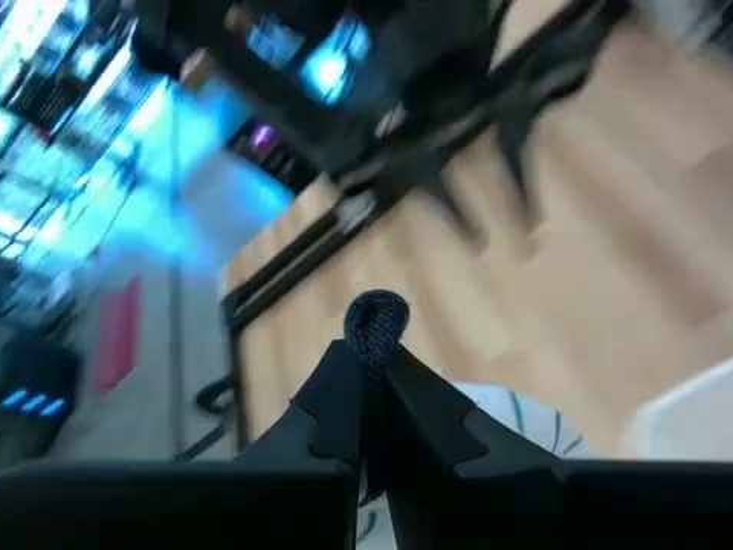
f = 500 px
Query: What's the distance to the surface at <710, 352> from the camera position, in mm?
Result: approximately 421 millimetres
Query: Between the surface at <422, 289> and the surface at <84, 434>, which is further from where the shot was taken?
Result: the surface at <84, 434>
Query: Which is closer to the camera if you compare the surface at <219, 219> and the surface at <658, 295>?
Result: the surface at <658, 295>
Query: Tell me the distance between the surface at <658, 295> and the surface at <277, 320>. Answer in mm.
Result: approximately 536 millimetres
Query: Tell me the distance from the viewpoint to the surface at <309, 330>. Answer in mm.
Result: approximately 745 millimetres
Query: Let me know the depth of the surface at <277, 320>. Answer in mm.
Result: approximately 806 millimetres
